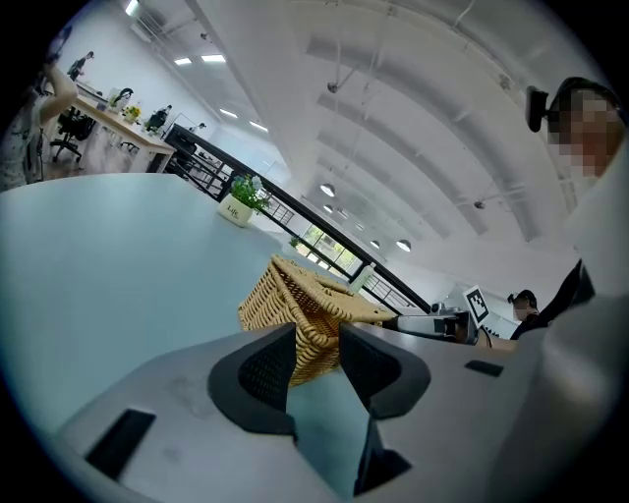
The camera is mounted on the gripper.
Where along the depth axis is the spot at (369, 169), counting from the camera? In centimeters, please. Roughly 449 cm from the viewpoint.
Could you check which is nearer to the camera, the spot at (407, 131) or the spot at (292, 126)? I'd say the spot at (407, 131).
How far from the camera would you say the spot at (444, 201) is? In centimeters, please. Maybe 323 cm.
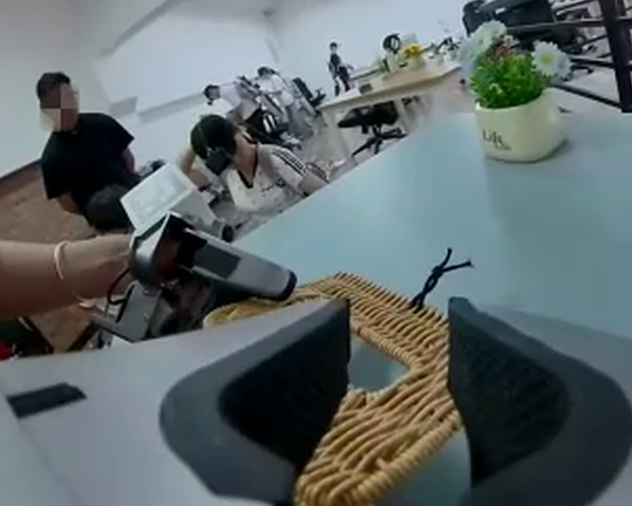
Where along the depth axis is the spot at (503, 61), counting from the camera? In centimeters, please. Roughly 28 cm from the viewpoint.
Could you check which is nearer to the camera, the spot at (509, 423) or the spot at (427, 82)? I'd say the spot at (509, 423).
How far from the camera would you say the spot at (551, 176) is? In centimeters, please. Maybe 29 cm.
